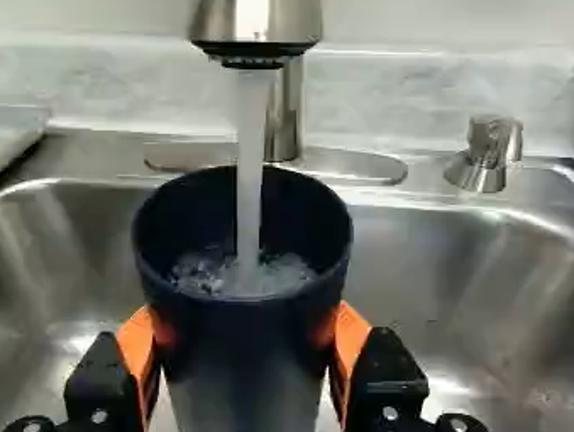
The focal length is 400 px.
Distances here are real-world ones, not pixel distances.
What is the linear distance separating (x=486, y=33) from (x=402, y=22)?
86 mm

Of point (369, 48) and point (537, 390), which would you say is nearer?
point (537, 390)

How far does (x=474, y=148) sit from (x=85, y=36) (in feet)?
1.375

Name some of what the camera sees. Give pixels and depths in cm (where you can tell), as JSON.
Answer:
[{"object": "dark cup", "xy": [232, 393]}, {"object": "sink", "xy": [549, 326], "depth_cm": 37.1}]

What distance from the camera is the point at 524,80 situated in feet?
1.463

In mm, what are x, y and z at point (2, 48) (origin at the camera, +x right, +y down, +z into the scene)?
(-323, -190, 437)

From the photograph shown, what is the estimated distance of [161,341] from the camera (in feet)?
0.410

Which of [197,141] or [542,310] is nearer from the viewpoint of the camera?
[542,310]

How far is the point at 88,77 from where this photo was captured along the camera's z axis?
1.482ft

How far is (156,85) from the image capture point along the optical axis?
0.456 metres

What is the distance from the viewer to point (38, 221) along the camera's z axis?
38.3cm

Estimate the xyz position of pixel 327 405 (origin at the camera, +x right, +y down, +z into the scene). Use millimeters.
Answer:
(43, 206, 434)

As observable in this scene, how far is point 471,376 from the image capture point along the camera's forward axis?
1.429 ft

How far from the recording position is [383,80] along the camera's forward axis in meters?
0.448

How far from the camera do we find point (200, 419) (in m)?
0.140

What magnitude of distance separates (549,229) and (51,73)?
527 millimetres

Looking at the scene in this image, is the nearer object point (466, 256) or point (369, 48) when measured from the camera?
point (466, 256)

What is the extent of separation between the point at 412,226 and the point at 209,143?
8.74 inches
